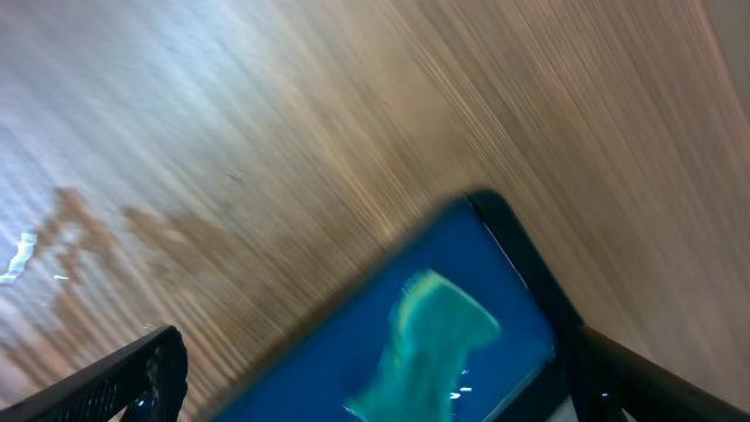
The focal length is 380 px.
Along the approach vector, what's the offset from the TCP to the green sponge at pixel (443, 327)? 130 mm
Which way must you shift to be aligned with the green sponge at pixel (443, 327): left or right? Right
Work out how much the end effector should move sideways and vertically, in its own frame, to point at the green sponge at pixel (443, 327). Right: 48 mm, down: 115 mm
